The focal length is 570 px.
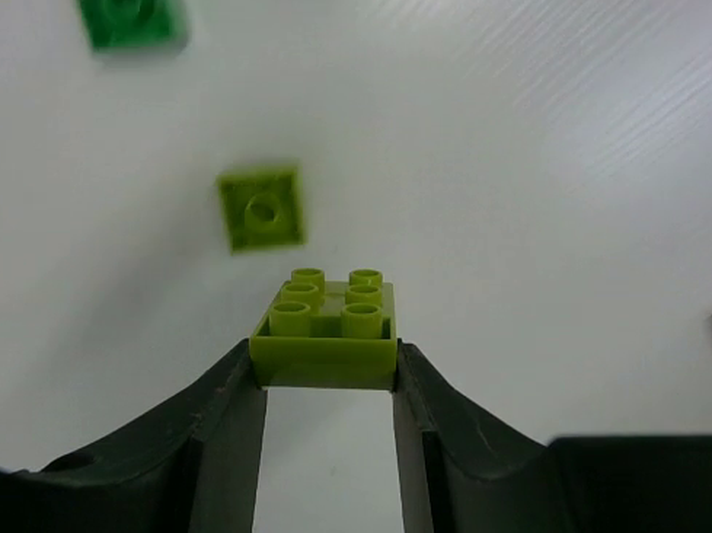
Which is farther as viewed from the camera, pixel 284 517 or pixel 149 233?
pixel 284 517

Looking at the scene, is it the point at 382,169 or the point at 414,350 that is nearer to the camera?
the point at 414,350

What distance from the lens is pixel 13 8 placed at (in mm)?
217

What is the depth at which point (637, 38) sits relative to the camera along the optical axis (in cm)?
22.3

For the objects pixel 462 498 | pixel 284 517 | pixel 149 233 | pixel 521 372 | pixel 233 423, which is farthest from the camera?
pixel 284 517

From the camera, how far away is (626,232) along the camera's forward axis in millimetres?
251

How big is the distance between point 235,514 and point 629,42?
0.221 m

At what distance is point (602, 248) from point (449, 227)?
0.070 meters

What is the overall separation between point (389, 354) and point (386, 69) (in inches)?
5.39

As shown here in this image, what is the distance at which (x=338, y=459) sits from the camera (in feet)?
0.965

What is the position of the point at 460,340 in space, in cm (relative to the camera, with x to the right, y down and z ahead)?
(5.0, 3.5, 27.0)

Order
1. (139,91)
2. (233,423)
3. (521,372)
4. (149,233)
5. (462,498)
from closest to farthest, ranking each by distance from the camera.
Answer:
(462,498)
(233,423)
(139,91)
(149,233)
(521,372)

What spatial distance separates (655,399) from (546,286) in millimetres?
88

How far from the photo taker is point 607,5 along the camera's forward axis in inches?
8.61

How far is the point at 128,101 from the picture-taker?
0.230 m

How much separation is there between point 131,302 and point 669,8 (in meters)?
0.255

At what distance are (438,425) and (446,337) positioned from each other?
185 millimetres

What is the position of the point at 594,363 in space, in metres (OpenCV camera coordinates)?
(0.116, 0.047, 0.275)

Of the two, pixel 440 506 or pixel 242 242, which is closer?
pixel 440 506

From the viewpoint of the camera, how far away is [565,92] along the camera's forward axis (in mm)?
230

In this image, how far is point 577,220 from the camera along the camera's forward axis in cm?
24.9

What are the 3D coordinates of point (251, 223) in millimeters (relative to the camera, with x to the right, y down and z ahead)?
(-42, -17, 228)

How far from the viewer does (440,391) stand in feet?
0.340
